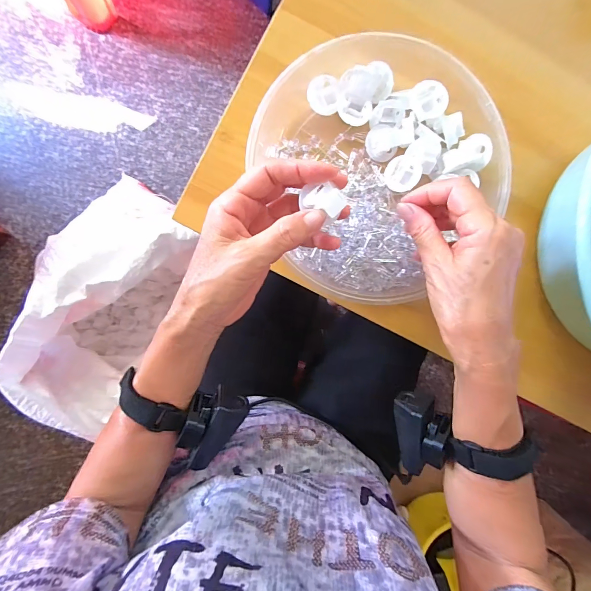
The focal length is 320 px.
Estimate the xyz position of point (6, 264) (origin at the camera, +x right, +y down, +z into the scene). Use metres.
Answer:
(-0.679, -0.074, 0.761)

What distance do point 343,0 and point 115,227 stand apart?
43.1 cm

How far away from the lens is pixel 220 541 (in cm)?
19.4

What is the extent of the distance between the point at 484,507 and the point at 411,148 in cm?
31.4

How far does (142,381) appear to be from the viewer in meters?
0.253

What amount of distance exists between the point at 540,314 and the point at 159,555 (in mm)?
384

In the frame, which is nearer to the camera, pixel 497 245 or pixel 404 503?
pixel 497 245

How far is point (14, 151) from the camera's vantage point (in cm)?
76.2

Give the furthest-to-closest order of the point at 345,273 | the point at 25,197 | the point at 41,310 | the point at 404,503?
1. the point at 25,197
2. the point at 404,503
3. the point at 41,310
4. the point at 345,273

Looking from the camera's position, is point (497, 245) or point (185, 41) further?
point (185, 41)

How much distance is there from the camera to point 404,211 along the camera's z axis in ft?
0.852

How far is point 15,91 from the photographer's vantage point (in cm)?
74.7

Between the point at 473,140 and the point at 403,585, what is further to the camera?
the point at 473,140

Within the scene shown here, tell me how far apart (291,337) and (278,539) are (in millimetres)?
280

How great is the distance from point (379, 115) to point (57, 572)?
420 millimetres

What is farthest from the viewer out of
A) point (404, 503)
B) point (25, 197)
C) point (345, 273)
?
point (25, 197)

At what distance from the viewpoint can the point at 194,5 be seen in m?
0.793

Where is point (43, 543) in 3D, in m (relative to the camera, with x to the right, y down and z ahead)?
(-0.167, 0.164, 0.214)

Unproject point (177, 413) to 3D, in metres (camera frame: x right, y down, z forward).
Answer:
(-0.097, 0.097, 0.266)

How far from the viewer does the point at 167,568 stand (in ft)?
0.568

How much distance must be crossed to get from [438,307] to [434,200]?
80mm

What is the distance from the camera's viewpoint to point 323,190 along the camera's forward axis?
221 millimetres

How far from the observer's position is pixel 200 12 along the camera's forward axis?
2.606ft
